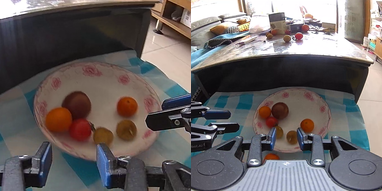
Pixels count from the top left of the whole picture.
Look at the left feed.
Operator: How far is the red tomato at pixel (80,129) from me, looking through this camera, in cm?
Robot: 25.8
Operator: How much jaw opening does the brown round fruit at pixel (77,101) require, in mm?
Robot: 38
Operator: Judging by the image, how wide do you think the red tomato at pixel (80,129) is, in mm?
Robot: 28
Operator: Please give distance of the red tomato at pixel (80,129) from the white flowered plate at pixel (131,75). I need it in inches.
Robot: 5.4
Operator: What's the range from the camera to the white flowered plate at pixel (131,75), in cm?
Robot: 33.3
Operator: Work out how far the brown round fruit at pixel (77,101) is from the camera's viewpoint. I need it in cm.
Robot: 27.1
